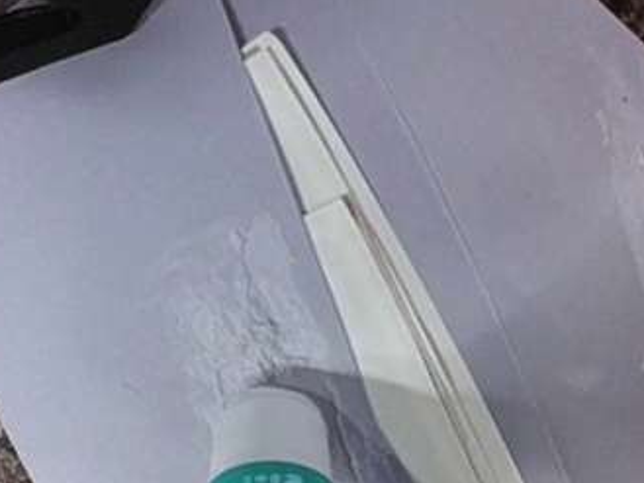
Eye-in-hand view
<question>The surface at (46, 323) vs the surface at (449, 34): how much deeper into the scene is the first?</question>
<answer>2.4 cm</answer>
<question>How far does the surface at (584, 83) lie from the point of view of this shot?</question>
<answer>10.7 cm</answer>
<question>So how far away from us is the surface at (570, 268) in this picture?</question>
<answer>11.1 cm</answer>
